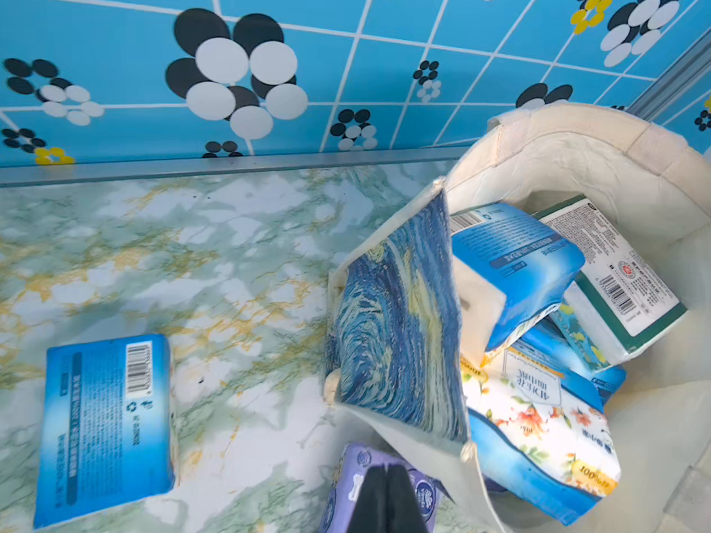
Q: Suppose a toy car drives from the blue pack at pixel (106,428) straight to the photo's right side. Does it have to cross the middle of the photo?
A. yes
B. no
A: A
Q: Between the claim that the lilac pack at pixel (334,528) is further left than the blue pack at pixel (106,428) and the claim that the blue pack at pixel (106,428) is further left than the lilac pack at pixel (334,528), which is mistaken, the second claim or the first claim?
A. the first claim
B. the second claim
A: A
